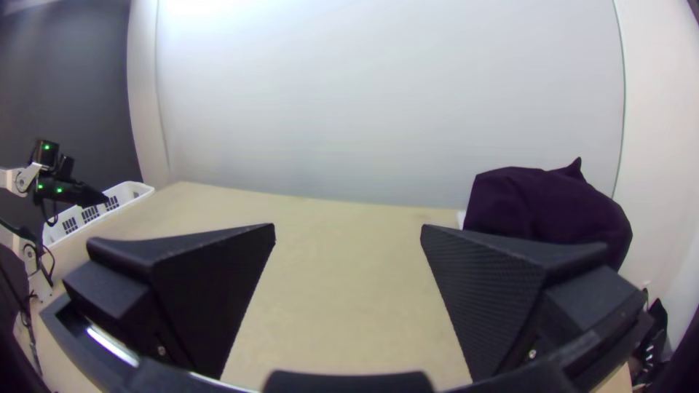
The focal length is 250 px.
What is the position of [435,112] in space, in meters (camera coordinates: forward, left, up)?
(0.579, -0.208, 0.133)

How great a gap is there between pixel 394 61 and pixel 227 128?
63.0cm

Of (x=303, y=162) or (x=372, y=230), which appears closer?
(x=372, y=230)

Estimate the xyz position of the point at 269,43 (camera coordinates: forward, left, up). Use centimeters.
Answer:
(68.5, 25.3, 38.7)

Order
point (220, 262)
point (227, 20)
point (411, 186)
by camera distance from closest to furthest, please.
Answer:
point (220, 262) < point (411, 186) < point (227, 20)

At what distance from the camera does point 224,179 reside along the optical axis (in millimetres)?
915

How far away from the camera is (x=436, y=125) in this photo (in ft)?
1.93

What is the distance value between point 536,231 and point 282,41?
2.526 ft

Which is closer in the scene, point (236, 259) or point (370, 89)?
point (236, 259)

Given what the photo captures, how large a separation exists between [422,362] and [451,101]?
542 mm

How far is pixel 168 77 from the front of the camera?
36.33 inches

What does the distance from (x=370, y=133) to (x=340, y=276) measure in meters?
0.40

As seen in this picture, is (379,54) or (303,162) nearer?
(379,54)

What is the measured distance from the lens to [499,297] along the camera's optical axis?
0.174 feet

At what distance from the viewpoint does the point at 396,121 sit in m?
0.62

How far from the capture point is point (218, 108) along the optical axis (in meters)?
0.83

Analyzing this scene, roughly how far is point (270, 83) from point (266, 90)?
0.088 ft

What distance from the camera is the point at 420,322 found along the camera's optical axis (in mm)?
245

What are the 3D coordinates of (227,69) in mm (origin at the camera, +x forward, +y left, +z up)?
(771, 438, 349)

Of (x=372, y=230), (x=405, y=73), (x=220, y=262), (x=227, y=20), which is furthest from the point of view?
(x=227, y=20)

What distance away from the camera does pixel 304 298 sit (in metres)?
0.30

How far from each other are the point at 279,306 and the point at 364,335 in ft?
0.40

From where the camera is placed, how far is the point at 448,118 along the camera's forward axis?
571 mm
